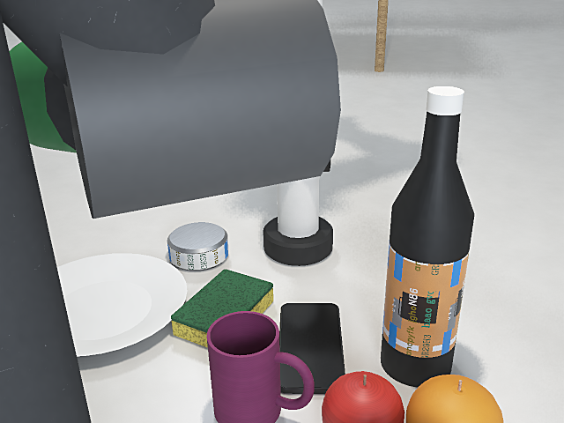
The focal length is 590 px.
(1) What depth would a depth sensor at the camera report for the mug near column 250, row 374? Roughly is fine.
Solution: 0.53 m
(2) Between the sponge near column 220, row 303 and the bottle near column 428, row 252, what's the distance? Roughly is fine.
Solution: 0.27 m
(3) How far is the sponge near column 220, row 303 from me, looking through this camera? Roughly is fine.
Solution: 0.70 m
(4) closer to camera: the can near column 197, row 246 or the bottle near column 428, row 252?
Solution: the bottle
(5) From this vantage point, how far off is the surface at column 127, row 320? Roughly is fine.
Solution: 0.71 m
(6) What is the distance between the camera and the surface at column 311, row 187? Roughly is fine.
Solution: 0.79 m
(7) If I'm looking through this camera, how far away is the surface at column 448, row 36? Roughly is fine.
Solution: 2.20 m
